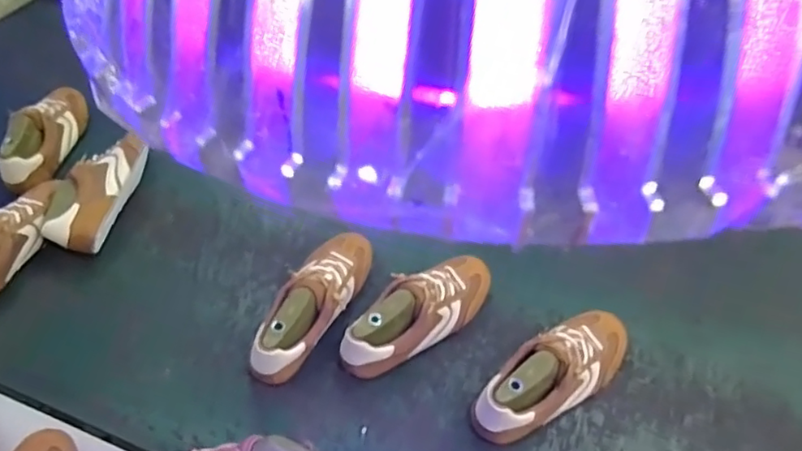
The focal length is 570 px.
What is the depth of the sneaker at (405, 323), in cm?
77.0
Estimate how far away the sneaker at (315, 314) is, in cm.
76.6
